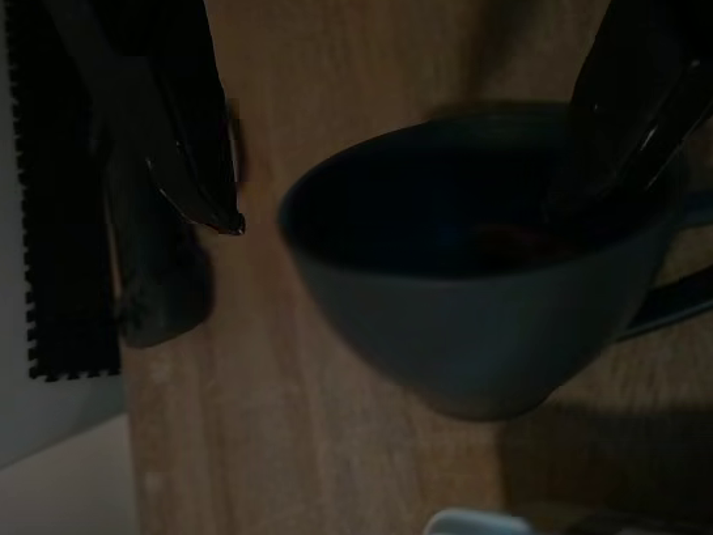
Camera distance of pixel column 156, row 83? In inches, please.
2.7 in.

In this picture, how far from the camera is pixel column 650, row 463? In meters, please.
0.141 m.

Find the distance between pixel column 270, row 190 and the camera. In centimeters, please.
27.2 cm.

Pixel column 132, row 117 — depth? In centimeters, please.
7.5 cm.

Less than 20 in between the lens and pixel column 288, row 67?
Yes.

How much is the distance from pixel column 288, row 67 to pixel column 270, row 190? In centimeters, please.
6.1 cm.

